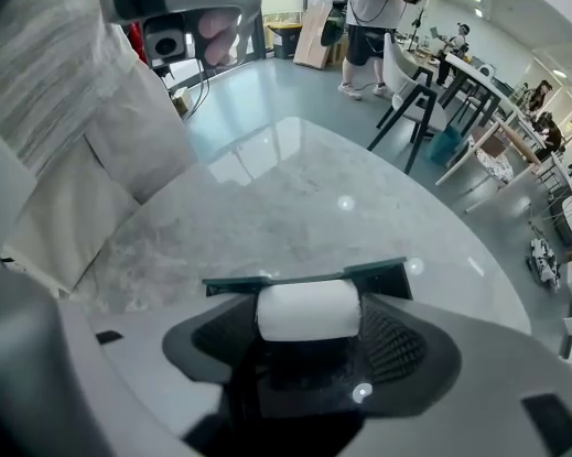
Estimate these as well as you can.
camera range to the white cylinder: 8.2 centimeters
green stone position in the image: green stone not found
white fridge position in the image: white fridge not found
